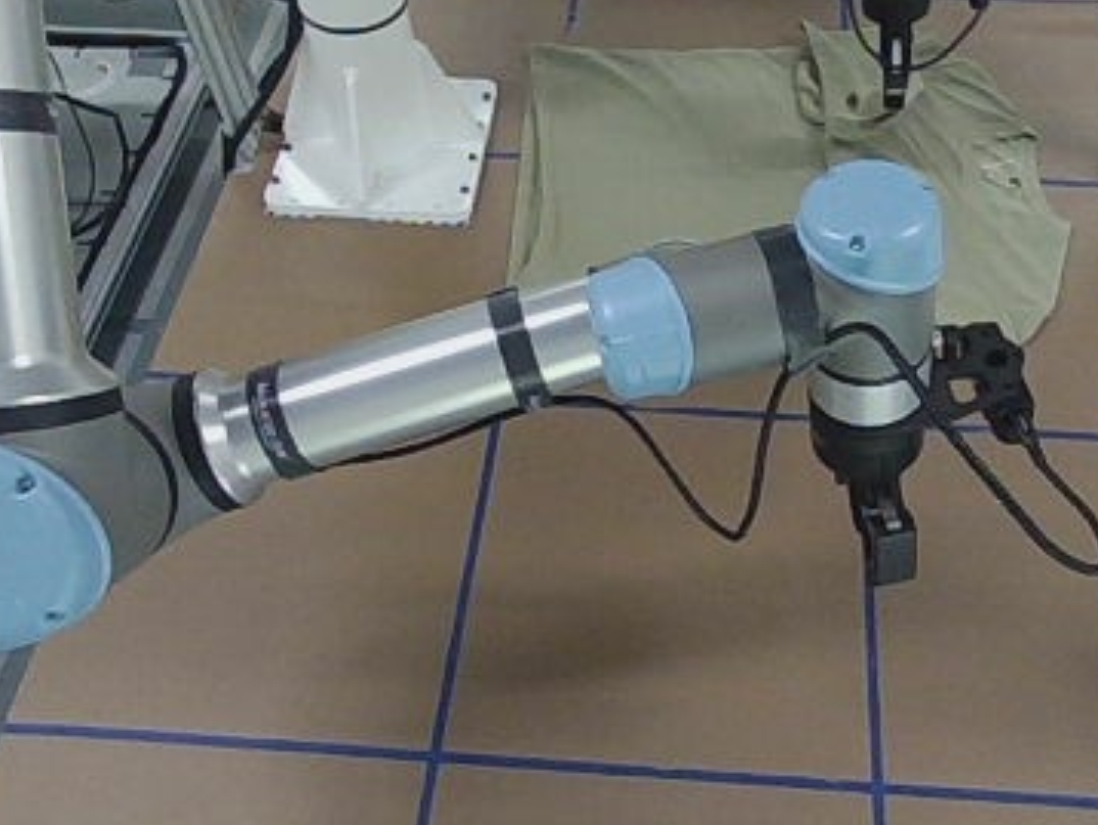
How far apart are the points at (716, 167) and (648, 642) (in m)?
0.675
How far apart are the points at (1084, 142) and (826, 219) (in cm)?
108.1
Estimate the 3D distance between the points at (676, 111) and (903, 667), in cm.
82.7
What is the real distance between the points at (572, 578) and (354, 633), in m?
0.216
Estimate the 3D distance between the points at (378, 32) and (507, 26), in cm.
40.5
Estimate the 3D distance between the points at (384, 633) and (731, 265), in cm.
64.0
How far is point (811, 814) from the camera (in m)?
0.997
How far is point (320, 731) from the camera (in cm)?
103.8
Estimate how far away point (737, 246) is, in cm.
61.2
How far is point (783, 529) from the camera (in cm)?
116.0
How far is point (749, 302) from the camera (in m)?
0.596
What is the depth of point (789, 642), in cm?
108.9
